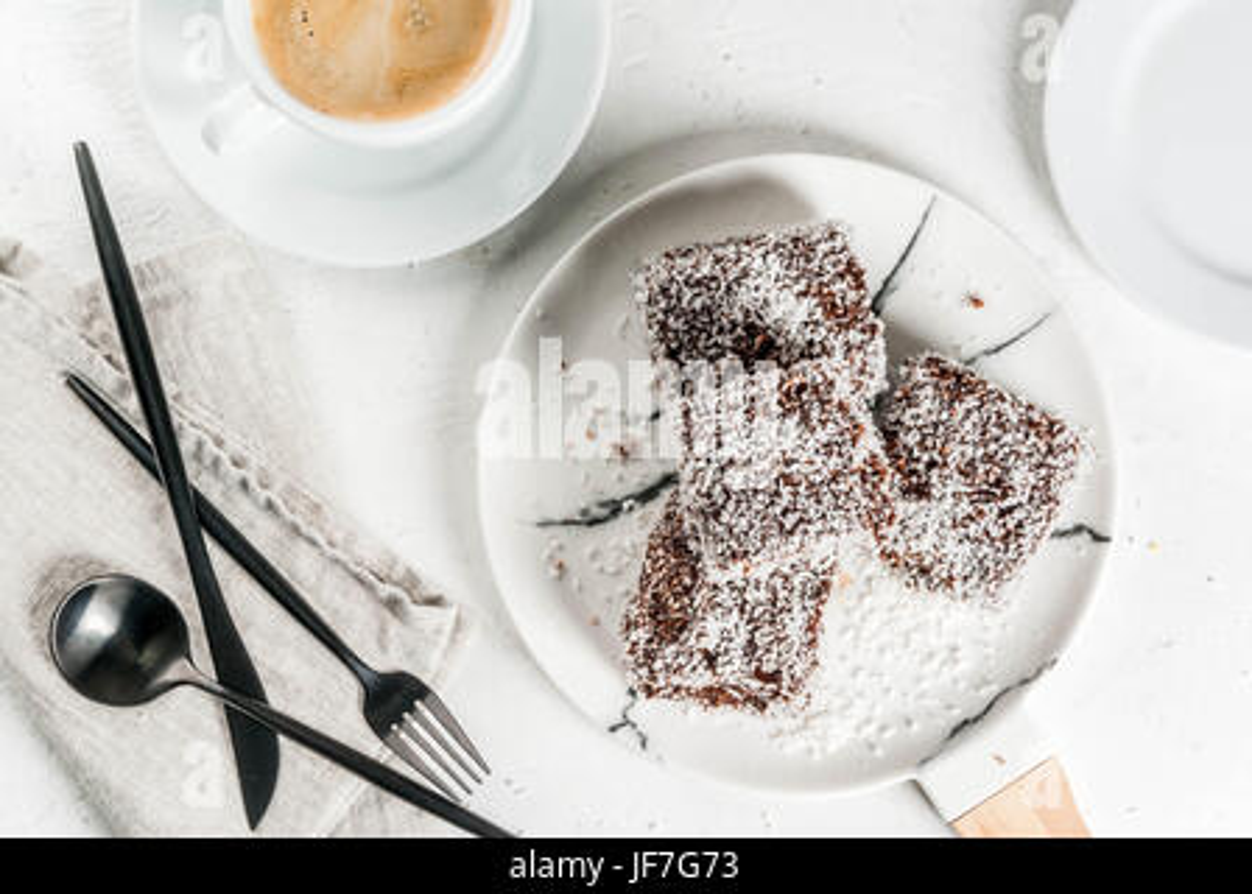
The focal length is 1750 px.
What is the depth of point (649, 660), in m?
0.536
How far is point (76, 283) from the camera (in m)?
0.565
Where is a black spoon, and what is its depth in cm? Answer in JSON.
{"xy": [155, 660], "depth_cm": 55.5}
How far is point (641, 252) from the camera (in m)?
0.548
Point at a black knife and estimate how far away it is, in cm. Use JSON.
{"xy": [185, 507], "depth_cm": 55.0}
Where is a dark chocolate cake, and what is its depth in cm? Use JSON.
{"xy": [971, 479], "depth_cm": 53.2}
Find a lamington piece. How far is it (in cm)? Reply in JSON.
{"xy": [764, 303], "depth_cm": 52.3}
